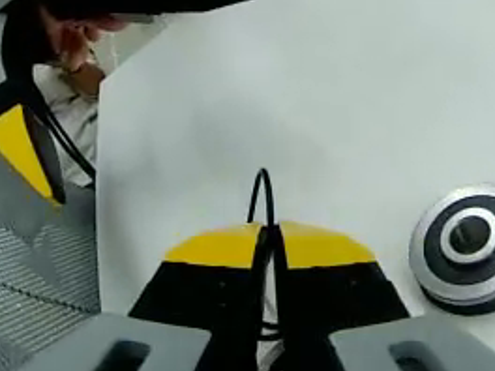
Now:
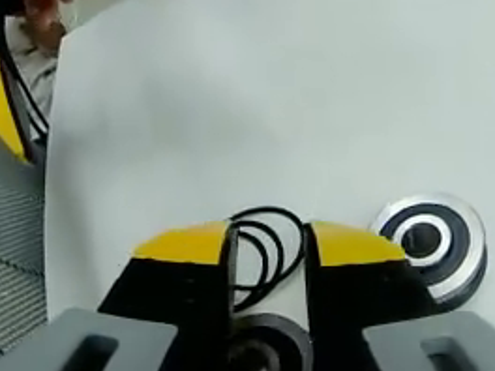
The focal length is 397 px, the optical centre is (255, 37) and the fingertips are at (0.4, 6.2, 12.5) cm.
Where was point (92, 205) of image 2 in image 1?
[144, 242]
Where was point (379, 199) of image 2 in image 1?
[427, 196]
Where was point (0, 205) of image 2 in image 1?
[62, 252]
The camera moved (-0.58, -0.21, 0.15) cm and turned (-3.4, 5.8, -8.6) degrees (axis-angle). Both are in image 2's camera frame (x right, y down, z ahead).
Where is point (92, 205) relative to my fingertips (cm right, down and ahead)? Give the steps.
Same point in image 1: (144, 242)
Lens distortion: too large to triangulate
Depth ≈ 21.2 cm
Right of the camera ≈ -9.9 cm
Down from the camera ≈ 10.2 cm
Offset = (right, down, depth) - fingertips = (-9.9, 10.2, 21.2) - (0.4, 6.2, 12.5) = (-10.3, 4.0, 8.7) cm
Would closing now pinch that exact spot? no
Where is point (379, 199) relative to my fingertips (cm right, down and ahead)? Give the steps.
Same point in image 1: (427, 196)
Lens distortion: too large to triangulate
Depth ≈ 14.7 cm
Right of the camera ≈ 5.1 cm
Down from the camera ≈ 6.6 cm
Offset = (right, down, depth) - fingertips = (5.1, 6.6, 14.7) - (0.4, 6.2, 12.5) = (4.7, 0.4, 2.2) cm
Would closing now pinch that exact spot? no
